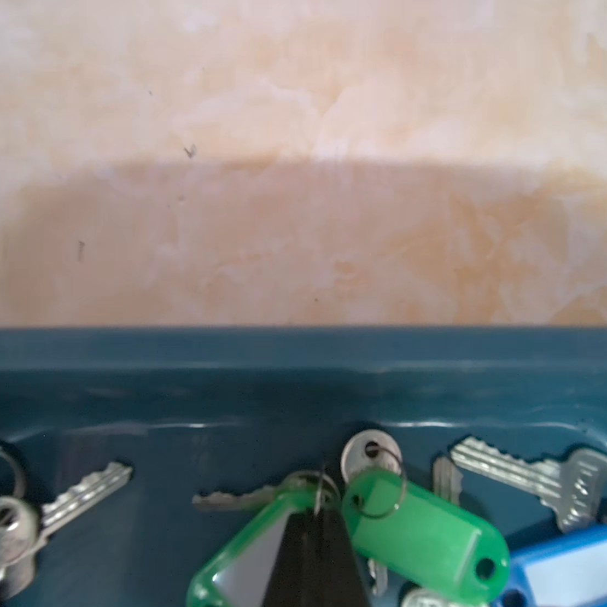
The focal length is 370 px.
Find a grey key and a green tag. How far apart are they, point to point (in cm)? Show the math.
Grey key: pixel (567, 484), depth ≈ 10.8 cm
Green tag: pixel (432, 541), depth ≈ 10.1 cm
Difference across the image ≈ 4.3 cm
Depth difference = 10.8 − 10.1 = 0.7 cm
Distance = √(difference across the image² + depth difference²) = √(4.3² + 0.7²) = 4.4 cm
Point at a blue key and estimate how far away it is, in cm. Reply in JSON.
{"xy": [589, 578], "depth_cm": 10.2}
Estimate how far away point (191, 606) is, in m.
0.097
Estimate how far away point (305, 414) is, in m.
0.108
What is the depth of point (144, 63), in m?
0.131
